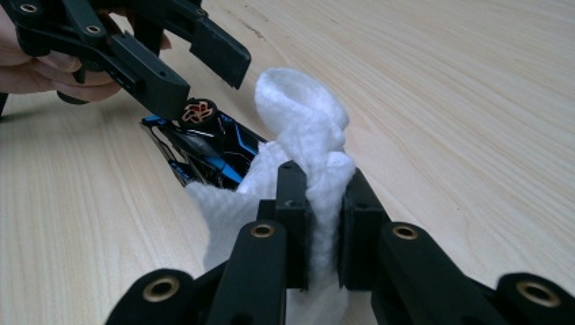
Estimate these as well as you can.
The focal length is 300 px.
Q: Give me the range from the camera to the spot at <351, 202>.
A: Depth: 0.075 m.
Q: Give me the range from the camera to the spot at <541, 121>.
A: Depth: 0.215 m.
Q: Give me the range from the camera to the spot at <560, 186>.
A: Depth: 0.182 m.
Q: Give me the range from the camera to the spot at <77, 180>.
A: Depth: 0.221 m.
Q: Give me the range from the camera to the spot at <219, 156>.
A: Depth: 0.138 m.
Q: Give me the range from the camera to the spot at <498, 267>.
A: Depth: 0.157 m.
